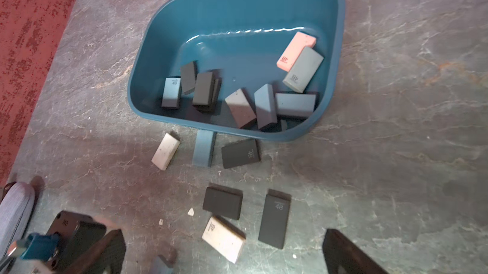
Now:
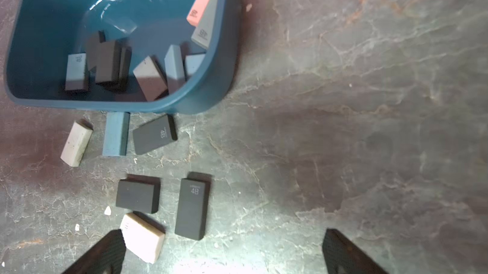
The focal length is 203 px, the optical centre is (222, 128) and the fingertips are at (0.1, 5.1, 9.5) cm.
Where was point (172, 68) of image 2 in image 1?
[265, 102]
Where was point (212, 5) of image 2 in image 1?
[306, 58]
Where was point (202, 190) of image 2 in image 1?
[286, 207]
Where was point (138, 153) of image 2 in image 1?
[224, 167]
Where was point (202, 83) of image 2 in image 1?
[310, 124]
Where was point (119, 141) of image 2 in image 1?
[208, 155]
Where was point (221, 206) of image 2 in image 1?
[300, 223]
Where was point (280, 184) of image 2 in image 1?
[358, 212]
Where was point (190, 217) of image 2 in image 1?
[274, 228]
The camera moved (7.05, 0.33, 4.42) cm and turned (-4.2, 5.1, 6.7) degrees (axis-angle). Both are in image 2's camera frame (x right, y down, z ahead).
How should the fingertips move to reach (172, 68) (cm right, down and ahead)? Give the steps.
Same point in image 1: (265, 102)
Lens distortion: small
Without the rotation = (265, 102) rotated by (4.2, -5.1, -6.7) degrees = (243, 83)
Shift in x = 243 − 172 = 71 px
Pixels from centre = 243 − 222 = 21 px
Depth = (focal length × move right − pixels from centre × move ahead) ÷ shift = (203 × 7.05 − 21 × 4.42) ÷ 71 = (1431.15 − 92.82) ÷ 71 = 1338.33 ÷ 71 = 18.8 cm
Right of the camera ≈ -4.7 cm
Down from the camera ≈ -5.2 cm
Offset = (right, down, depth) − fingertips = (-4.7, -5.2, 18.8) − (0.1, 5.1, 9.5) = (-4.8, -10.3, 9.3) cm
Is that point where the fingertips would close? no
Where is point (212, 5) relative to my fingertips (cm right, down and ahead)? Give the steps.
Same point in image 1: (306, 58)
Lens distortion: small
Without the rotation = (306, 58) rotated by (4.2, -5.1, -6.7) degrees = (278, 35)
Shift in x = 278 − 212 = 66 px
Pixels from centre = 278 − 222 = 56 px
Depth = (focal length × move right − pixels from centre × move ahead) ÷ shift = (203 × 7.05 − 56 × 4.42) ÷ 66 = (1431.15 − 247.52) ÷ 66 = 1183.63 ÷ 66 = 17.9 cm
Right of the camera ≈ -0.9 cm
Down from the camera ≈ -10.1 cm
Offset = (right, down, depth) − fingertips = (-0.9, -10.1, 17.9) − (0.1, 5.1, 9.5) = (-1.0, -15.2, 8.4) cm
Is that point where the fingertips would close? no
